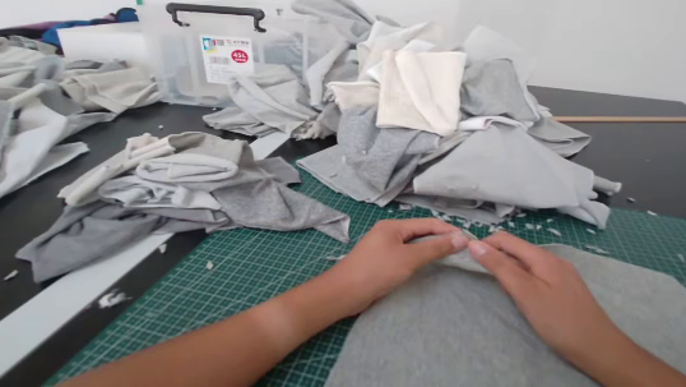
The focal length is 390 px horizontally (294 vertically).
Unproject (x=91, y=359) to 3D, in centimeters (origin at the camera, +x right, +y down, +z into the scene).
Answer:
(-19.2, 16.2, 37.8)

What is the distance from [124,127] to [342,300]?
0.70 metres

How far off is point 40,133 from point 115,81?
283 millimetres

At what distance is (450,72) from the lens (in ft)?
1.71

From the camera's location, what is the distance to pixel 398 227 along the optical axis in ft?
1.36

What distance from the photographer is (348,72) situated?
66.9 cm

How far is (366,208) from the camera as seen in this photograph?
0.54m

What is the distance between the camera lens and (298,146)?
29.25 inches

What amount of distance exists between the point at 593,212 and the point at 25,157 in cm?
80.4

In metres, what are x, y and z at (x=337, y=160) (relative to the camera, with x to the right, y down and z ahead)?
(-0.007, -0.072, 0.620)

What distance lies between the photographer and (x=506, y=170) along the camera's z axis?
0.49 m

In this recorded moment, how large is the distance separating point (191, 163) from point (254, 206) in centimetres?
10.3

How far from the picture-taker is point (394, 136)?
1.603 feet

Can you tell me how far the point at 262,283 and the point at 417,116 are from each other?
11.99 inches

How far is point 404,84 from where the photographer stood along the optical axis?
530 millimetres

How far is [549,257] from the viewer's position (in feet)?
1.19

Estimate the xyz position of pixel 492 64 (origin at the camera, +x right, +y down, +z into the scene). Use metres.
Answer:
(0.240, -0.269, 0.566)
